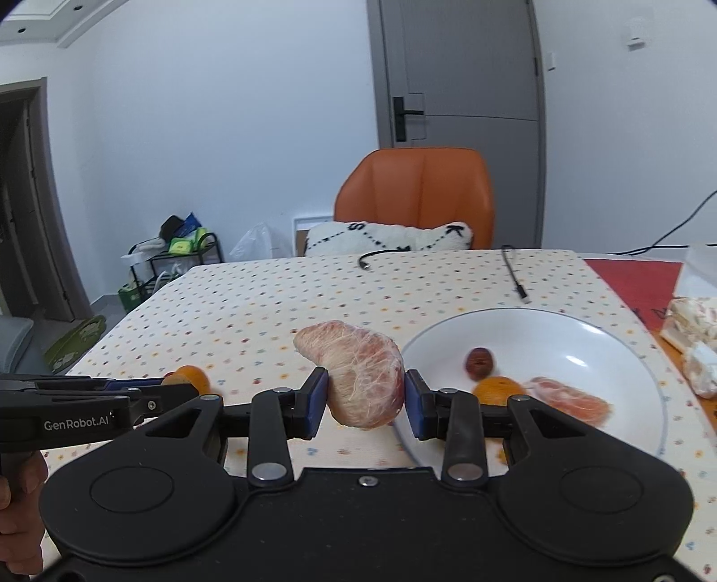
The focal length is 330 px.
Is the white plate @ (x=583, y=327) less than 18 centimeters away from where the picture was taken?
Nope.
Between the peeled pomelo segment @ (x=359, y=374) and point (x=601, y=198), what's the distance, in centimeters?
approx 134 centimeters
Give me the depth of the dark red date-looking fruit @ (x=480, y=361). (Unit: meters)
That's 0.25 meters.
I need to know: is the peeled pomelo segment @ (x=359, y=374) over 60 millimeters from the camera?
Yep.
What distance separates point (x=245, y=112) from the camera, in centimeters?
Around 154 centimeters.
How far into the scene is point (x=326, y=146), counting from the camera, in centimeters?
161 centimeters or so.
